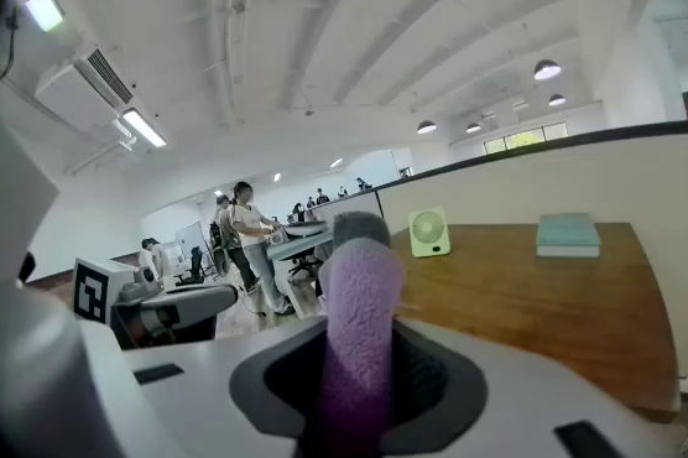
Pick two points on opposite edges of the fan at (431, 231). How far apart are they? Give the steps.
Real span ≈ 12.9 cm
Endpoints: (409, 234), (446, 230)
Span in the image = √((446 - 409)² + (234 - 230)²) = 37 px
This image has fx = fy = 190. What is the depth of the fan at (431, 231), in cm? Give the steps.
Distance from the camera = focal length · real span / span in the image = 190 · 12.9 / 37 = 66.2 cm
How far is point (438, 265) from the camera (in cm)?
54.5
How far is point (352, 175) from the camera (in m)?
5.570
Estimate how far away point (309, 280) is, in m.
2.629
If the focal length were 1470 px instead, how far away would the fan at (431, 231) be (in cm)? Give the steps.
Distance from the camera = focal length · real span / span in the image = 1470 · 12.9 / 37 = 512.5 cm
